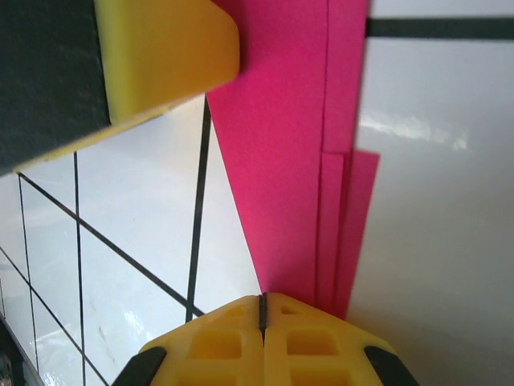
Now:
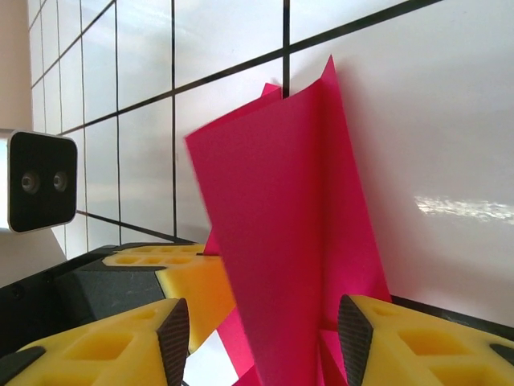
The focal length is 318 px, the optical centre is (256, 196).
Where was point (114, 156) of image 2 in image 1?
out of view
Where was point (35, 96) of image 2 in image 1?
out of view
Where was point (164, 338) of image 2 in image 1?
on the gripper
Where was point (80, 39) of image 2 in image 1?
out of view
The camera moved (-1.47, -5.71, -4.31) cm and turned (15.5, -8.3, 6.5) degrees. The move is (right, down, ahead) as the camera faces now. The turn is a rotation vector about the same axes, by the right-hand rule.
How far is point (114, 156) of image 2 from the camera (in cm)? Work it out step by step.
In image 1: out of view, so can't triangulate
Depth by eye ≈ 29.5 cm
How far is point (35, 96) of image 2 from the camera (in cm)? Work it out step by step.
In image 1: out of view, so can't triangulate
Depth by eye ≈ 54.5 cm
